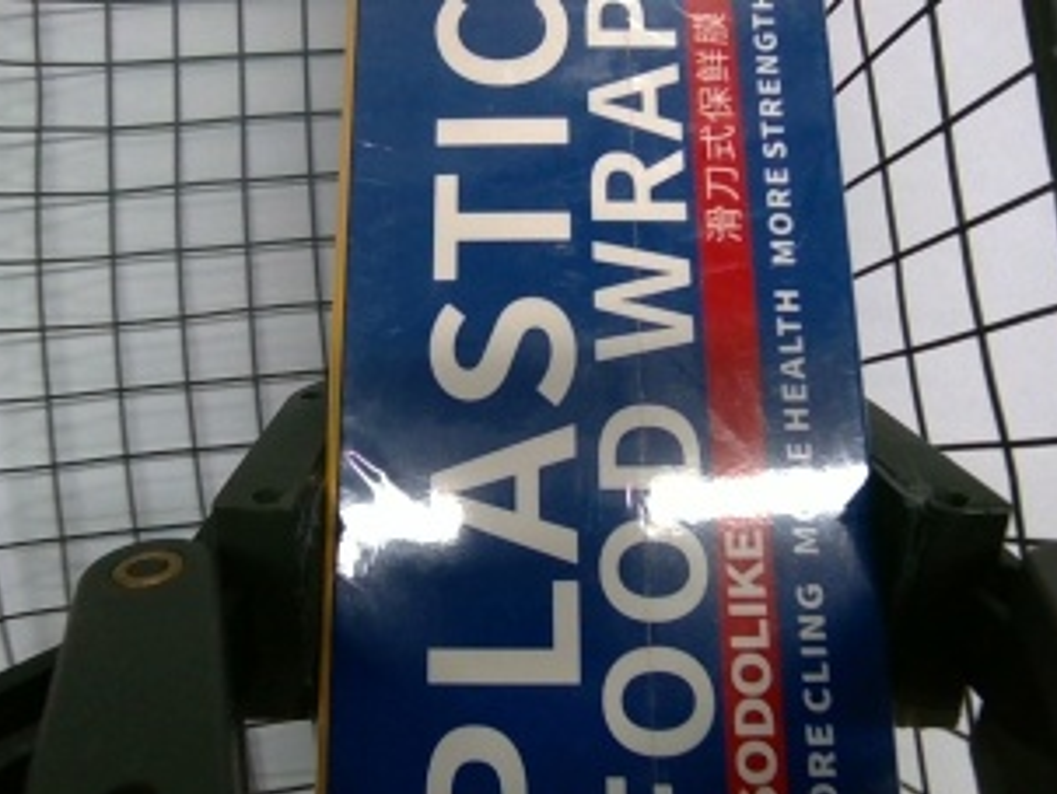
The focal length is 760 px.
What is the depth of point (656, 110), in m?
0.075
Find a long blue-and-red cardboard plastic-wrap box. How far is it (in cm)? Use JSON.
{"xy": [600, 421], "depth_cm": 7.0}
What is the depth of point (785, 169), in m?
0.073
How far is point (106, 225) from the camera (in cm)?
15.4
